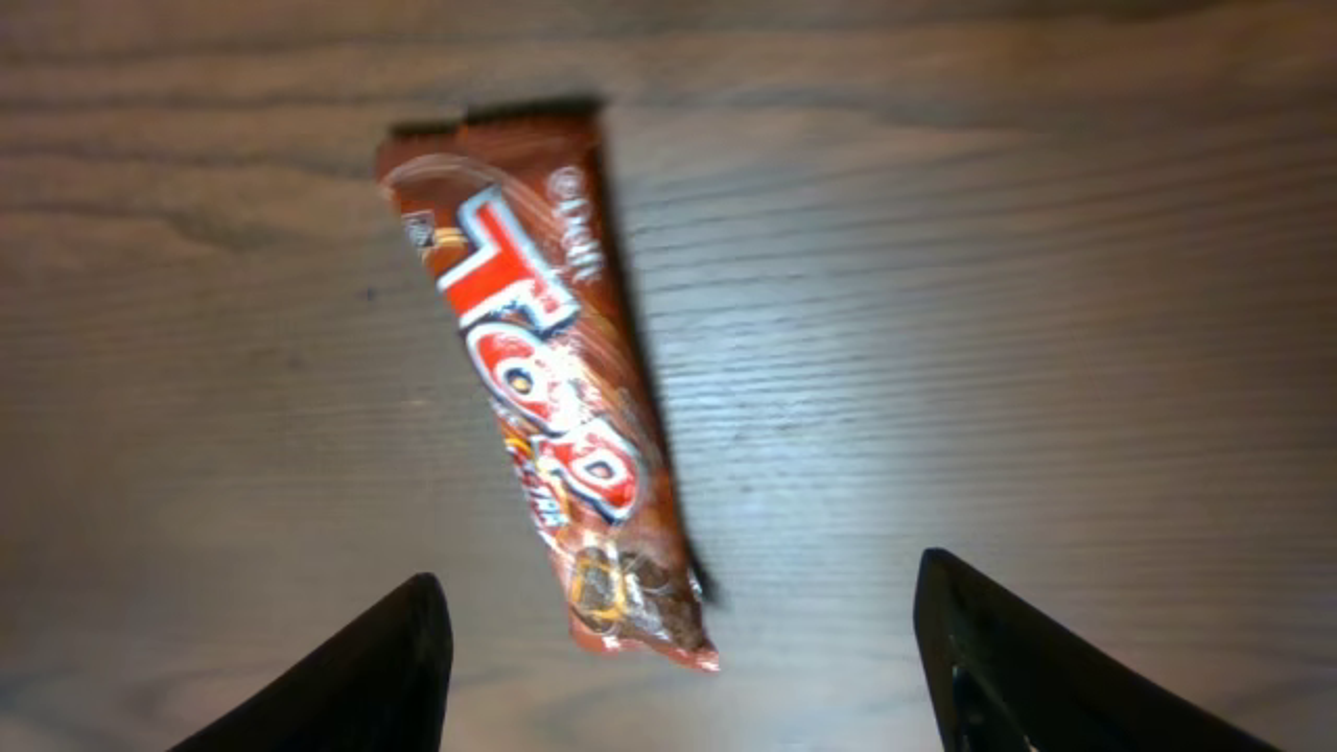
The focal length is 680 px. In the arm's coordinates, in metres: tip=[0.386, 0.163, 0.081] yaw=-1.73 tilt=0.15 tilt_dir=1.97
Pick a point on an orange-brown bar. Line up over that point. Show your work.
Orange-brown bar: pixel (489, 178)
Where the gripper would land: (709, 337)
Error right in the picture ≈ -0.047 m
Error up in the picture ≈ 0.042 m
Picture right, in the arm's axes = (cos(yaw), sin(yaw)) = (cos(-1.73), sin(-1.73)) = (-0.159, -0.987)
Picture up, in the arm's axes = (-sin(yaw), cos(yaw)) = (0.987, -0.159)
Move = error right · picture right + error up · picture up = -0.047 · (-0.159, -0.987) + 0.042 · (0.987, -0.159) = (0.049, 0.040) m
Goal = tip + move = (0.386, 0.163) + (0.049, 0.040) = (0.435, 0.203) m
Length of the move = √(0.049² + 0.040²) = 0.063 m
Already lined up (within 0.02 m)? 0.063 ≥ 0.02, so no
